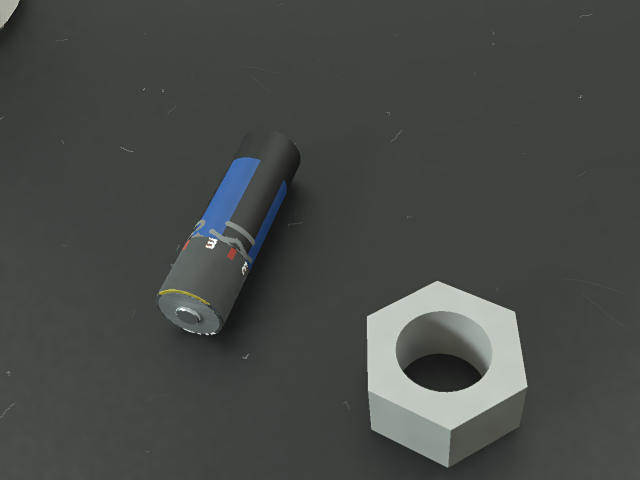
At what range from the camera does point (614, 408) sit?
0.206 meters

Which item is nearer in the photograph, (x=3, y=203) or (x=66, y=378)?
(x=66, y=378)

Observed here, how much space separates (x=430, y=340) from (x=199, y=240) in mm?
73

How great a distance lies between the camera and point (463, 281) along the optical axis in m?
0.238

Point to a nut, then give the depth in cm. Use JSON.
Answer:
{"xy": [460, 336], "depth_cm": 21.3}

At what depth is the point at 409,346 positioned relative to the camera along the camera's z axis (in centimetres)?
21.4

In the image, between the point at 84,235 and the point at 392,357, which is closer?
the point at 392,357

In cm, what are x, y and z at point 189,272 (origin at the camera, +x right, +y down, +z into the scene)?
(-3.7, 0.9, 22.2)

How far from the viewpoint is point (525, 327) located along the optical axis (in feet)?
0.738

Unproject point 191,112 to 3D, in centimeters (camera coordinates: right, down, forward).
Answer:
(-5.0, -4.9, 30.3)

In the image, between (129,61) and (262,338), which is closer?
(262,338)

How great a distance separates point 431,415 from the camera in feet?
0.614

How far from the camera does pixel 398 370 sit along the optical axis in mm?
196

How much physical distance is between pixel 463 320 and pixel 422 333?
0.041 feet

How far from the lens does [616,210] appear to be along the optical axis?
25.1 centimetres

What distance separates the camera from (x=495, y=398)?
7.42 inches

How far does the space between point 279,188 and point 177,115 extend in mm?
73

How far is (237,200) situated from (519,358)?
96mm
